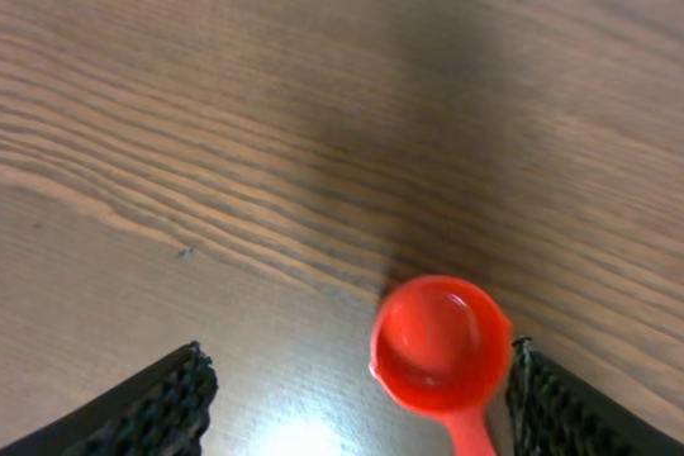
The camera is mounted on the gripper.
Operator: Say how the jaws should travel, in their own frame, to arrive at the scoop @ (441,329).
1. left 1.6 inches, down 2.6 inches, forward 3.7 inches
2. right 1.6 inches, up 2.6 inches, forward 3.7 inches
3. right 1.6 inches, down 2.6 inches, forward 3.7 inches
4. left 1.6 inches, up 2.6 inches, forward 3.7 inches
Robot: 3.
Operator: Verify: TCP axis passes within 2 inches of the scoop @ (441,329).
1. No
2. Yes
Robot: 1.
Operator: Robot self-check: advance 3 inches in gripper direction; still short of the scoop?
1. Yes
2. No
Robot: 1.
